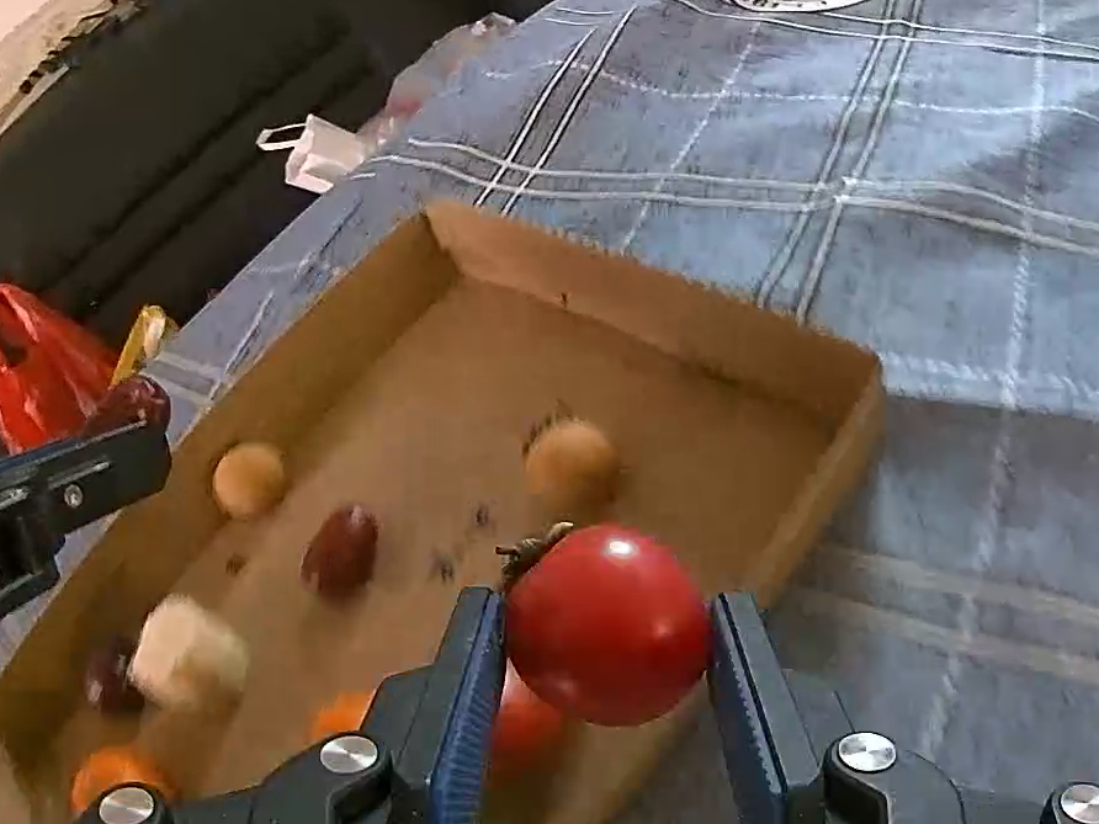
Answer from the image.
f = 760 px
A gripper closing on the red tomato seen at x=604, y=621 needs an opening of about three centimetres.
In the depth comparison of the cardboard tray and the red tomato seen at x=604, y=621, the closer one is the red tomato.
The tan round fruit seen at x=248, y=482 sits twenty-six centimetres from the camera.
